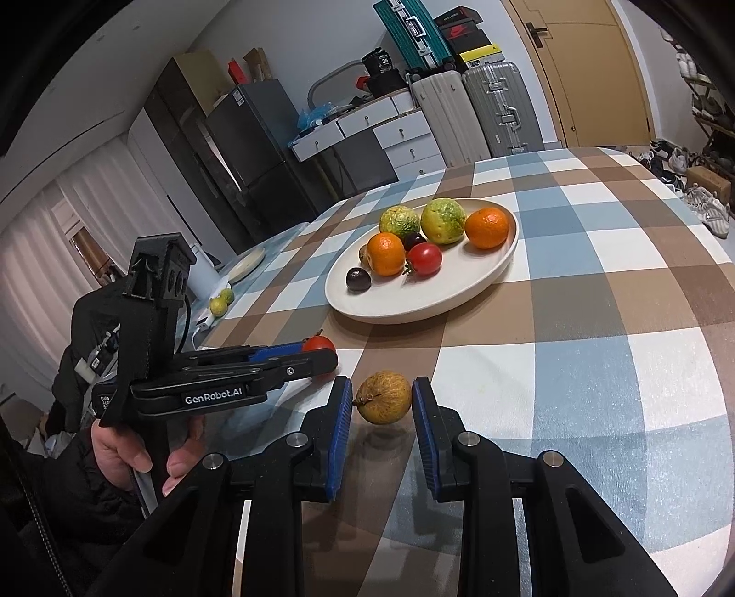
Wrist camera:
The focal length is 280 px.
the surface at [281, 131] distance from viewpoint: 170.7 centimeters.
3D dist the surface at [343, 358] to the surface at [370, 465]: 10.0 centimeters.
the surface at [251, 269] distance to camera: 91.4 centimeters.
